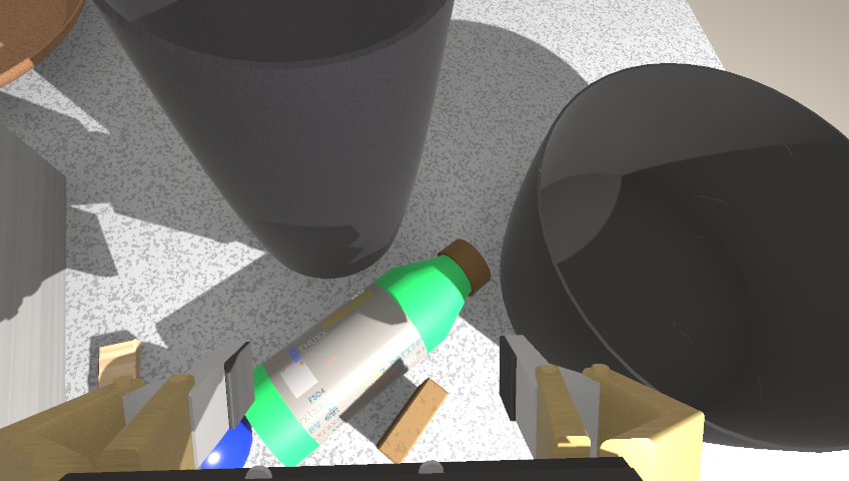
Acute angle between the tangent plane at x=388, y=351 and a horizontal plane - 31°
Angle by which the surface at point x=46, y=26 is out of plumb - 90°
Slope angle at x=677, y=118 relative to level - 86°
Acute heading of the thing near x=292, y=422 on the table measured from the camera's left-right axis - 40°
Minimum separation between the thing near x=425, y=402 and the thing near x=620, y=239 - 5.2 cm
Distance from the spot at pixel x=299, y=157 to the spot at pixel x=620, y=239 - 22.9 cm
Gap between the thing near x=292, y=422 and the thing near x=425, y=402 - 0.9 cm
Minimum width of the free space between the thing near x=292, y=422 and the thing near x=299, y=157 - 1.3 cm
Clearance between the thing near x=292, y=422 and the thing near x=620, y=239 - 0.9 cm
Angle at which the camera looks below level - 65°
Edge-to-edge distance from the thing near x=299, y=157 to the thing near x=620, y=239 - 5.1 cm
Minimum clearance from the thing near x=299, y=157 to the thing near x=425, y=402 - 6.9 cm
